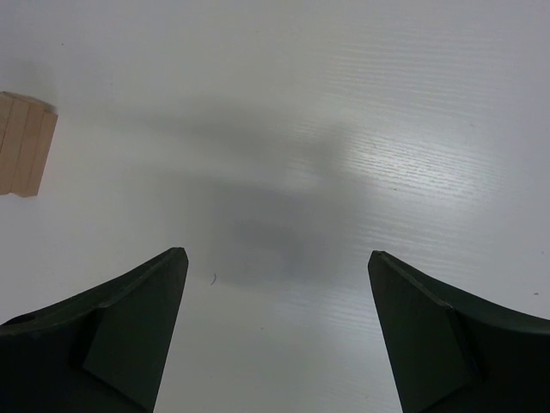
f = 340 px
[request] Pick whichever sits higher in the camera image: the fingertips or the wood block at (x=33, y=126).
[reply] The wood block at (x=33, y=126) is higher in the camera image.
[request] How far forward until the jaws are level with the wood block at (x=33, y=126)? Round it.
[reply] The wood block at (x=33, y=126): 14 cm.
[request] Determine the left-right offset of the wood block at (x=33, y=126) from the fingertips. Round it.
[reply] About 19 cm to the left, I think.
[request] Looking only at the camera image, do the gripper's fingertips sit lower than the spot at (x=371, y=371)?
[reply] No.
